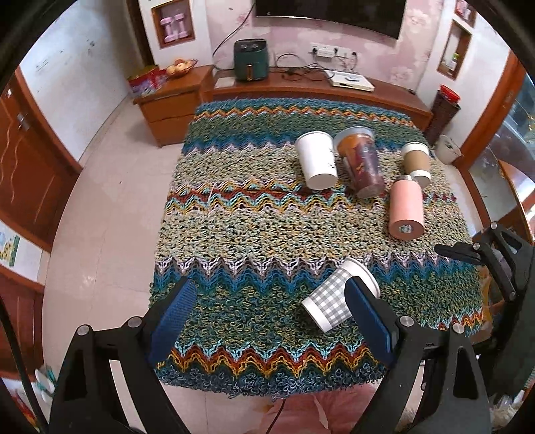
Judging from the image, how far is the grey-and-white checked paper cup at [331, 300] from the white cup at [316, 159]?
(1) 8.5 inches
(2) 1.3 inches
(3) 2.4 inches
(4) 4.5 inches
1

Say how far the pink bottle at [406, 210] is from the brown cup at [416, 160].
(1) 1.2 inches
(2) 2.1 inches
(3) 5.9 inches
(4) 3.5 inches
3

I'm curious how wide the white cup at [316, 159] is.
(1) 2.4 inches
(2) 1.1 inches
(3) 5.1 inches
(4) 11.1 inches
1

